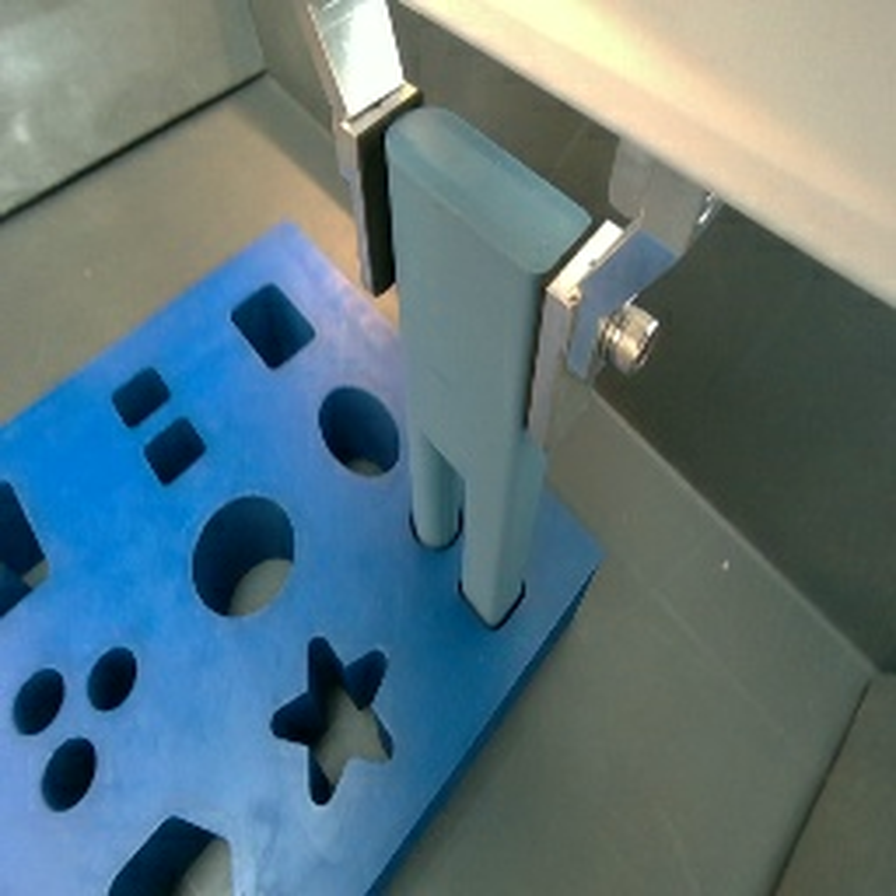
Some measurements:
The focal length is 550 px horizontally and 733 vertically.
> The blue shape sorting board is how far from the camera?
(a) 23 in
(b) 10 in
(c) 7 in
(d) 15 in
(b) 10 in
